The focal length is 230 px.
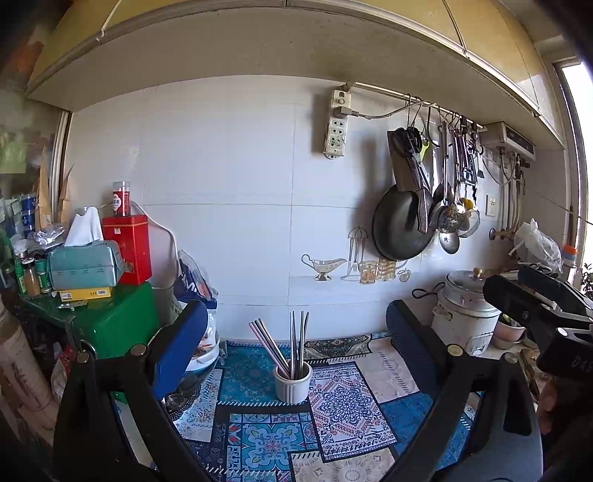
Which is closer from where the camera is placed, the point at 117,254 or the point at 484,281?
the point at 117,254

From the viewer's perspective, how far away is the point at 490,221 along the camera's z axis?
0.720m

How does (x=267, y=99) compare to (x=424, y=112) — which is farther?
(x=424, y=112)

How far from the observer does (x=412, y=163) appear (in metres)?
0.542

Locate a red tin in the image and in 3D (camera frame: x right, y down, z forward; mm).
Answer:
(128, 247), at (-459, 25, 497)

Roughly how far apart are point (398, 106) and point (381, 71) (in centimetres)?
16.7

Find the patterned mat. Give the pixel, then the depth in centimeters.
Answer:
[334, 414], 42.8 centimeters

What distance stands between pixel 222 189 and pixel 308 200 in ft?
0.783

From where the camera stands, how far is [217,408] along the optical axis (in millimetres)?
420

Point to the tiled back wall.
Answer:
(222, 185)

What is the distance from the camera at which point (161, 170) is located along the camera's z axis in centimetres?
55.7

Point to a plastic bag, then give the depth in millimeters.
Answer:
[196, 281], 511 millimeters

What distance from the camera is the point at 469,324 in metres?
0.506

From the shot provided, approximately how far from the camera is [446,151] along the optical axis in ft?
1.786

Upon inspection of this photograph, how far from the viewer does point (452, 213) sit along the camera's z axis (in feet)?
1.925

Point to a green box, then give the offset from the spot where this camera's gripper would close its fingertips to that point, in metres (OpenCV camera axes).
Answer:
[115,319], offset (-0.408, 0.148, 0.237)

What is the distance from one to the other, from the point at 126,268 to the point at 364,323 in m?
0.762

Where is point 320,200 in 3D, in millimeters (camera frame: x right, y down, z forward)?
(66, -107, 626)

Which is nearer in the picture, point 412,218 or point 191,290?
point 191,290

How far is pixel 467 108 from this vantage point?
50.1cm

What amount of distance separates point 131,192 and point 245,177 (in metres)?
0.370

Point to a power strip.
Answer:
(337, 125)

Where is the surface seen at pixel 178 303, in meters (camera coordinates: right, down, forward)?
(-0.306, 0.167, 0.514)
